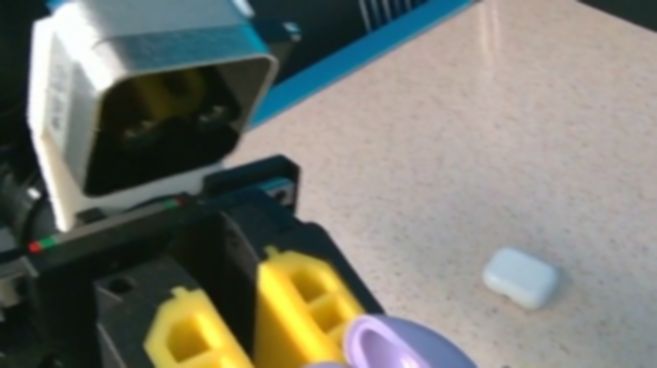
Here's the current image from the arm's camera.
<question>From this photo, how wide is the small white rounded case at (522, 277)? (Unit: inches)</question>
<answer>2.3 in</answer>
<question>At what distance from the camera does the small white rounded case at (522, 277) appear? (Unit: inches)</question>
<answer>18.7 in</answer>
